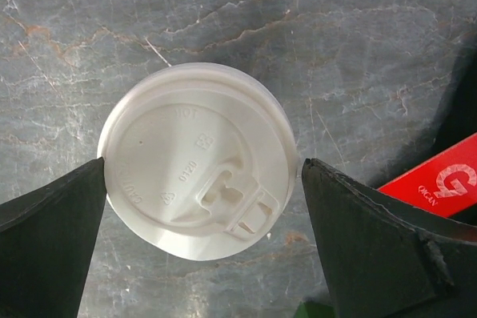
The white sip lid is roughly 82 millimetres across.
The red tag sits 248 millimetres from the camera.
